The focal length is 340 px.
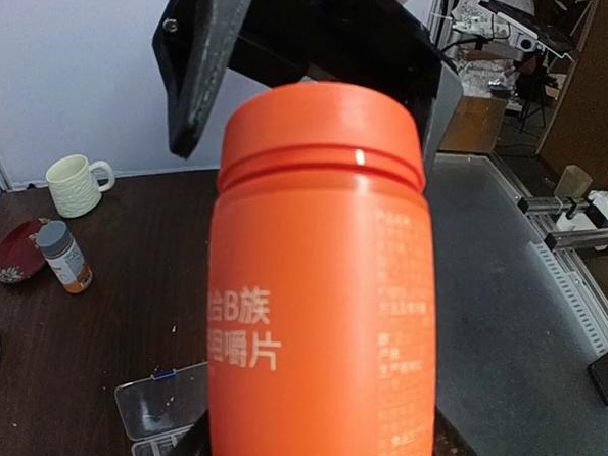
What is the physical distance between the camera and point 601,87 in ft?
5.66

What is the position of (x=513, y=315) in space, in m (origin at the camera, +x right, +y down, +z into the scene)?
(0.329, 0.135, 0.459)

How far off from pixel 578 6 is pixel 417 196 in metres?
3.38

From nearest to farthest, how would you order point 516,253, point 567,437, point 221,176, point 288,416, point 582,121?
point 288,416
point 221,176
point 567,437
point 516,253
point 582,121

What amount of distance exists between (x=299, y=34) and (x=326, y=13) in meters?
0.02

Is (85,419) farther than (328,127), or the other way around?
(85,419)

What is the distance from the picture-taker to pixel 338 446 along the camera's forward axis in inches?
1.91

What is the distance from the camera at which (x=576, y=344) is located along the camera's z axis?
41.6 cm

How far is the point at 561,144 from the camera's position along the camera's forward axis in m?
2.23

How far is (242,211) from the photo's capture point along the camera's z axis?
63mm

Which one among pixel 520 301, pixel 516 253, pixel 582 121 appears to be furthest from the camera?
pixel 582 121

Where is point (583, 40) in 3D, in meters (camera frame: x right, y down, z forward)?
(2.158, -1.507, 1.791)

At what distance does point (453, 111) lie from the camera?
0.454 ft

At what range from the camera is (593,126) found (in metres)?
1.86

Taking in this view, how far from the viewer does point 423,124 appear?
0.13 meters

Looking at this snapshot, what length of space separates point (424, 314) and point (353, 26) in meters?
0.12

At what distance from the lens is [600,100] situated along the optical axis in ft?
5.77

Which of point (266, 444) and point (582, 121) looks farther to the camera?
point (582, 121)

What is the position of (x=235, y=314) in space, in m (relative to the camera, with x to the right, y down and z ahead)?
(-0.013, 0.016, 0.060)

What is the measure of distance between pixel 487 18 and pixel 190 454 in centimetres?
79.6

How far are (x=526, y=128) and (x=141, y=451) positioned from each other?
382.0cm

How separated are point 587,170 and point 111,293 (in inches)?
114.61

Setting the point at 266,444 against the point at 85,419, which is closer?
the point at 266,444
